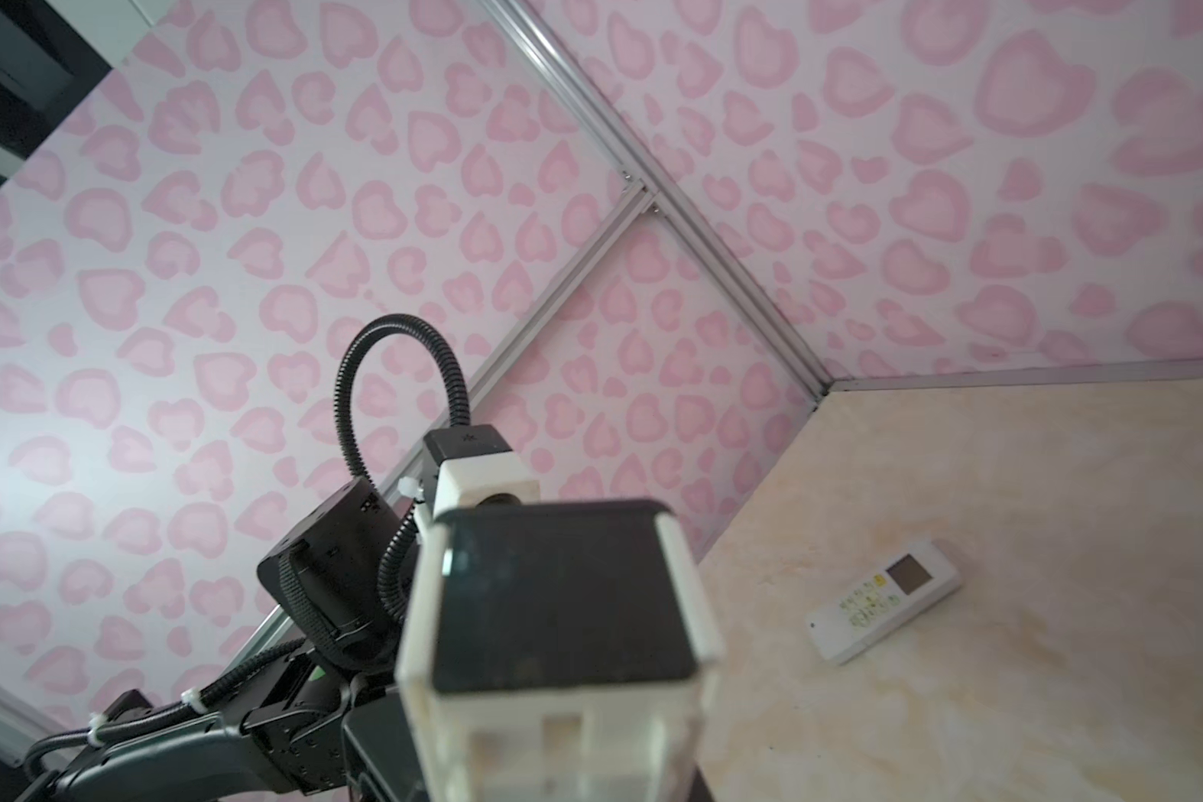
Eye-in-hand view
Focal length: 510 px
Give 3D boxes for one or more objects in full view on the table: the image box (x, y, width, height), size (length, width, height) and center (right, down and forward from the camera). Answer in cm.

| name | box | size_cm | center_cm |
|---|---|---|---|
| white remote control | [808, 540, 153, 125] | [12.7, 4.7, 1.7] | [25.3, 17.7, 47.5] |

